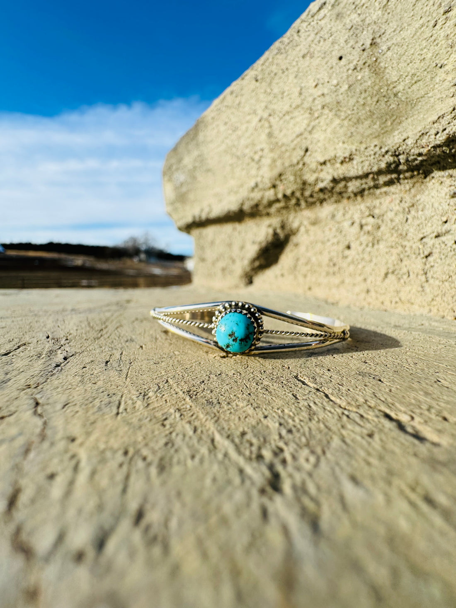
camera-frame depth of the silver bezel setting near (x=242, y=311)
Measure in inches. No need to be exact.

About 4 in.

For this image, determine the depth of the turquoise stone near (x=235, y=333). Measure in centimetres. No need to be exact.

Roughly 10 cm from the viewpoint.

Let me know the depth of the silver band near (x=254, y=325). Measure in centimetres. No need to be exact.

10 cm from the camera.

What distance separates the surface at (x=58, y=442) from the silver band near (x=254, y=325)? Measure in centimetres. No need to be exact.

approx 6 cm

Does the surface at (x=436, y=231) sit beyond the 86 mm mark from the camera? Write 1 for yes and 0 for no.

1

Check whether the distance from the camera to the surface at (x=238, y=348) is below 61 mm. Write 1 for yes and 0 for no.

0

